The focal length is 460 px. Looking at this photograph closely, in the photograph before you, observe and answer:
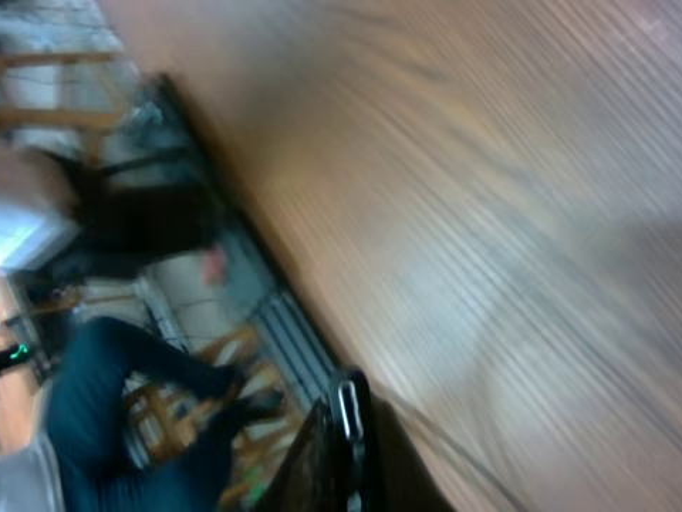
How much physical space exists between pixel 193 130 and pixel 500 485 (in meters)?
0.416

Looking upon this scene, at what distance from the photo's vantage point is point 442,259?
0.949ft

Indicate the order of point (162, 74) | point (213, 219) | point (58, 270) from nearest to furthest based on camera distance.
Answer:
point (58, 270) → point (213, 219) → point (162, 74)

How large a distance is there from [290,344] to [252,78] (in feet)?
0.753

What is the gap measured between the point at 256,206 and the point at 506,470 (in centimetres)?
28.8

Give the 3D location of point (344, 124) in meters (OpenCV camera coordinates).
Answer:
(0.003, -0.093, 0.325)

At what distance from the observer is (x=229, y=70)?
409 millimetres

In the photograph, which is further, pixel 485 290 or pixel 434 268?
pixel 434 268

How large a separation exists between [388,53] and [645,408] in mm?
245

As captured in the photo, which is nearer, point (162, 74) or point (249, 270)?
point (249, 270)

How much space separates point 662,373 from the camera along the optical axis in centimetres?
21.1

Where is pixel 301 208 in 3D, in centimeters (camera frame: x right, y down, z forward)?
(-3.1, -3.9, 37.8)

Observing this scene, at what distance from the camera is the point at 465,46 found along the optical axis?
0.249 meters

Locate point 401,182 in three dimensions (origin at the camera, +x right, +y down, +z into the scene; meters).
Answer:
(0.040, -0.048, 0.300)

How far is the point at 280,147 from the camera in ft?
1.251

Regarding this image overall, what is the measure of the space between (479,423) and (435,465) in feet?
0.198

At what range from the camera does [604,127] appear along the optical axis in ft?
0.681

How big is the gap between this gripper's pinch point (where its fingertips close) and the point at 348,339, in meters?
0.277

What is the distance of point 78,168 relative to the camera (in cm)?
30.5

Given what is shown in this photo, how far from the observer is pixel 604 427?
0.236 metres

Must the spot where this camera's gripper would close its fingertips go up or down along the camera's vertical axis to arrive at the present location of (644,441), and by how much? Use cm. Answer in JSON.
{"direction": "down", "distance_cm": 6.0}

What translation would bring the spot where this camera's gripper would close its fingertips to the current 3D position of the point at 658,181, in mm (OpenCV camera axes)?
(136, -68, 101)

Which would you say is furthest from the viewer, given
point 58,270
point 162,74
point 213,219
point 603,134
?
point 162,74

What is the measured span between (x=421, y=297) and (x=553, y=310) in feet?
0.292

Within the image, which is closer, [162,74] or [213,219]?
[213,219]

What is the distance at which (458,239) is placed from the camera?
27.7 centimetres

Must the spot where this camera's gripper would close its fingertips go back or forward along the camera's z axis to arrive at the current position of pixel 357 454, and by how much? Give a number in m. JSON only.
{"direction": "back", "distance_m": 0.020}
